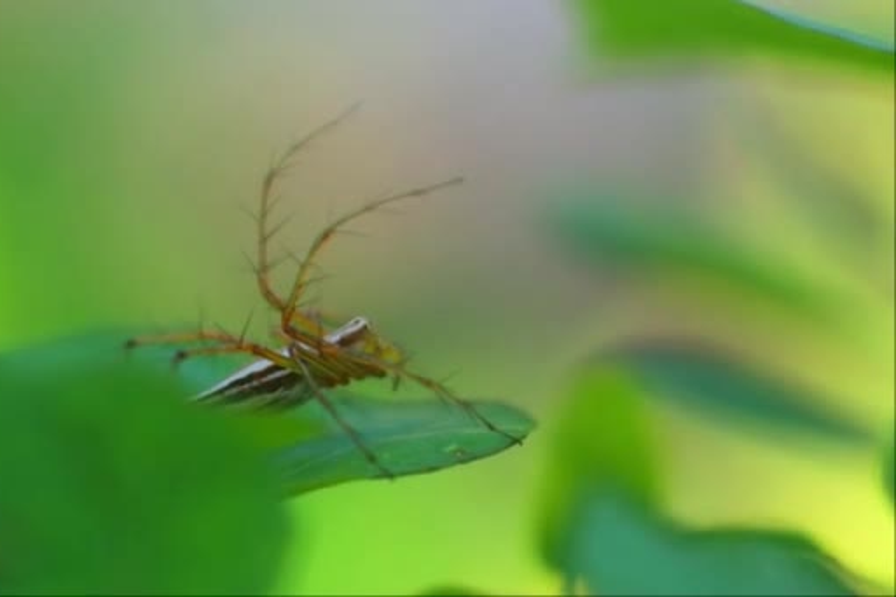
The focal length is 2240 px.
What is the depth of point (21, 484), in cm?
6.6
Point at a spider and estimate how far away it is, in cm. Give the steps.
Location: (308, 329)
Edges: (276, 161), (385, 475)
Apparent size = √((385 − 276)² + (475 − 161)²) = 332 px
Physical size ≈ 1.2 cm
Depth = focal length × physical size ÷ apparent size = 2240 × 1.2 ÷ 332 = 8.1 cm
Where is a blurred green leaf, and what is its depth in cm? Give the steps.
Location: (675, 250)
Edges: (552, 208), (832, 302)
Apparent size = √((832 − 552)² + (302 − 208)²) = 295 px
Physical size ≈ 1.5 cm
Depth = focal length × physical size ÷ apparent size = 2240 × 1.5 ÷ 295 = 11.4 cm
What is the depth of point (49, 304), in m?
0.106
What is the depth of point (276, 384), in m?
0.080
